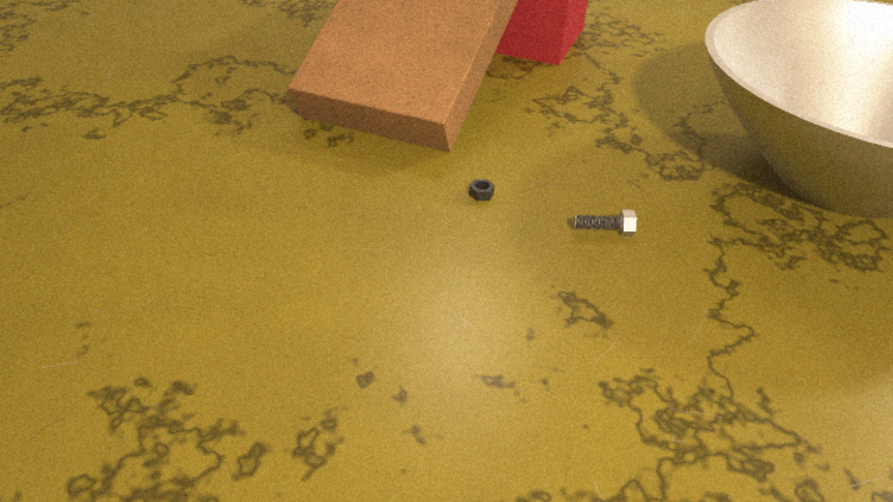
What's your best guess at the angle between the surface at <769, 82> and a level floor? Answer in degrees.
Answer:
48
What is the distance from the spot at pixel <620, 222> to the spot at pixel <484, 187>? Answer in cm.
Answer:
6.1
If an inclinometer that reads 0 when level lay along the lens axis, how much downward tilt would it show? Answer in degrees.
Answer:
40
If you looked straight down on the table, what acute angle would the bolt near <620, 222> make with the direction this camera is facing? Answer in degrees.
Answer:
89
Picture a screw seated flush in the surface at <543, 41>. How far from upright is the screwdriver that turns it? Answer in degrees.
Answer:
90
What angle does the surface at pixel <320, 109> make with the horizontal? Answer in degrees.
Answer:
66
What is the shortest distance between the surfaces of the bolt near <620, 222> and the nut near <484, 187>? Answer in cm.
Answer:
3.8
